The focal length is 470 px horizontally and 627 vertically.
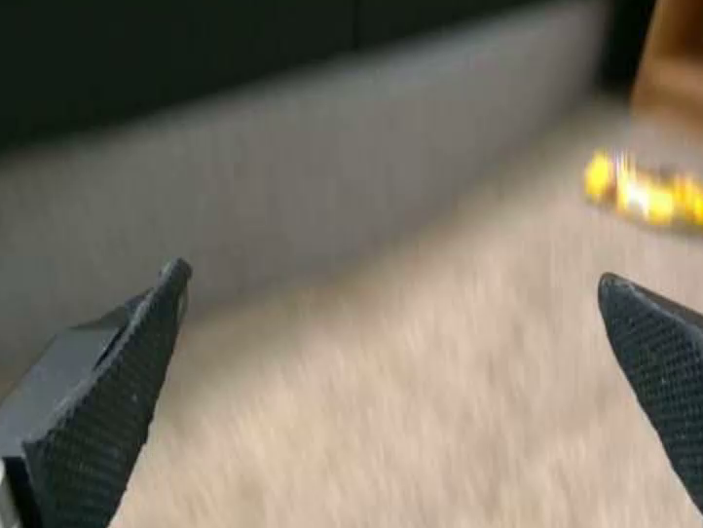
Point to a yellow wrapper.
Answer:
(659, 196)

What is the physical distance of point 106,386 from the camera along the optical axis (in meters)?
0.09

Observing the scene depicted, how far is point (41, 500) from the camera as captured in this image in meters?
0.07

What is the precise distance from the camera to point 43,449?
7.2cm

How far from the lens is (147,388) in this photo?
0.331 ft

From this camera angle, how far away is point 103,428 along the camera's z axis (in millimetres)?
86

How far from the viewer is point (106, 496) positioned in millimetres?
88

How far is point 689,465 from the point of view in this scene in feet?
0.29
